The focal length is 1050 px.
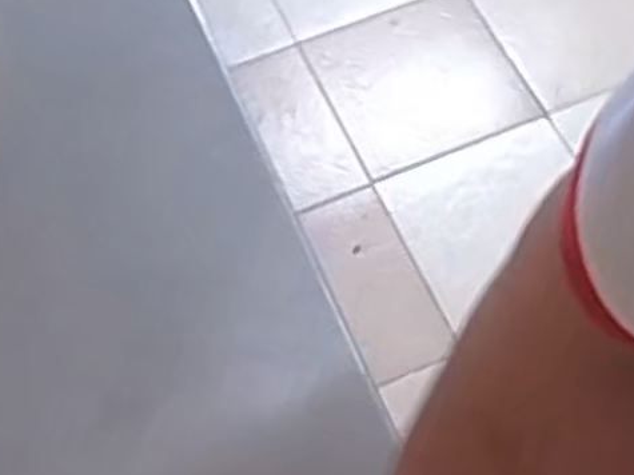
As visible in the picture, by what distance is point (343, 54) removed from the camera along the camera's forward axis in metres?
1.730

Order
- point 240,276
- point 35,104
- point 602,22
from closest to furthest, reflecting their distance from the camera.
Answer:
point 240,276 → point 35,104 → point 602,22

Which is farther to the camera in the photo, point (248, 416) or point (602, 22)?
point (602, 22)

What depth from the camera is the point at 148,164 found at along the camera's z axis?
2.091 ft

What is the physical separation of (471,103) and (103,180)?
1117 millimetres

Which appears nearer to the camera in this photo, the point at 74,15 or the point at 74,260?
the point at 74,260

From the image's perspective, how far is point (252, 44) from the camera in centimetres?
175.7

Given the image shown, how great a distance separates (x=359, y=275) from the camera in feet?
4.961

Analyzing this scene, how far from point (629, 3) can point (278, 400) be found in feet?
4.544

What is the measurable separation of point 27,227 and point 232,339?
0.145 m

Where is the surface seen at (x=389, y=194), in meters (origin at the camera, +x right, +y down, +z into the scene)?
(0.110, -0.066, 1.597)

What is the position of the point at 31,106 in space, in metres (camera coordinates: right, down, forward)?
(-0.180, -0.083, 0.662)

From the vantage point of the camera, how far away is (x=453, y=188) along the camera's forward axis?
1587mm

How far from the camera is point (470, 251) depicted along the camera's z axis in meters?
1.538

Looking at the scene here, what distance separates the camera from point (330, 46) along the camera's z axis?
173.5 centimetres

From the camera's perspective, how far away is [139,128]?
650 mm

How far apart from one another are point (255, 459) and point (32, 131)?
259mm

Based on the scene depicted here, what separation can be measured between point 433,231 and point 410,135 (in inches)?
6.98

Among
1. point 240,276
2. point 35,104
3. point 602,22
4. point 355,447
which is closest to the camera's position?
point 355,447

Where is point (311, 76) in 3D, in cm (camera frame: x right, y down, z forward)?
(-0.9, -26.2, 171.0)

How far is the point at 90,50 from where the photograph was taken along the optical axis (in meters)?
0.681

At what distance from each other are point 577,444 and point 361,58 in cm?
142.2

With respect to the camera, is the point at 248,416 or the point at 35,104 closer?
the point at 248,416
